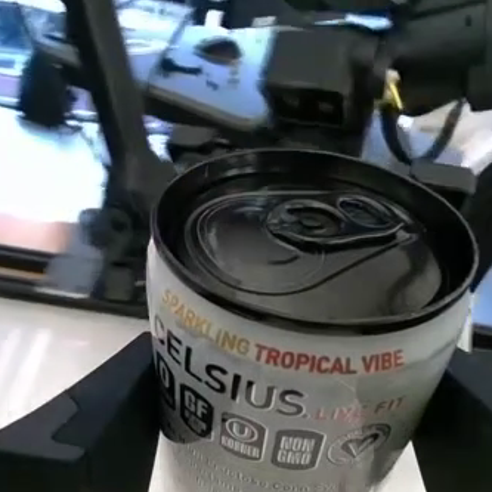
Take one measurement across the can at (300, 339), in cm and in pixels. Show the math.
True size ≈ 4.8 cm
Edges: (154, 339), (457, 339)
Size in pixels = 457 - 154 = 303 px
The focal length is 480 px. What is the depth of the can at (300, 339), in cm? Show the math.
Distance from the camera = focal length * true size / size in pixels = 480 * 4.8 / 303 = 7.6 cm
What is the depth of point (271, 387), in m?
0.070
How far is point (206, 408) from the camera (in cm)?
7.7
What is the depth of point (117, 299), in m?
0.519
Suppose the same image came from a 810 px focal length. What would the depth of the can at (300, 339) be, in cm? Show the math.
Distance from the camera = focal length * true size / size in pixels = 810 * 4.8 / 303 = 12.8 cm
